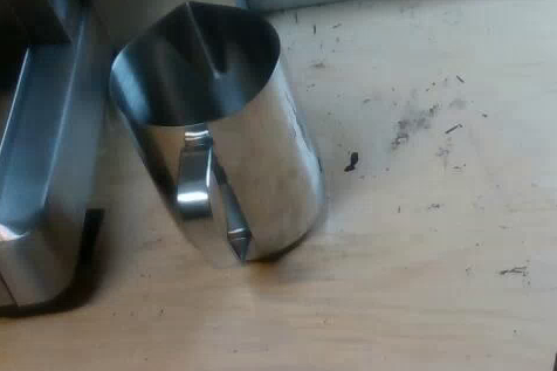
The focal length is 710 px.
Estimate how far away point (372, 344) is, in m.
0.32
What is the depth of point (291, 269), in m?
0.34
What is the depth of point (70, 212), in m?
0.34
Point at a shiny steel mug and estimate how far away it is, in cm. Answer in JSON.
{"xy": [200, 90], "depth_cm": 34.0}
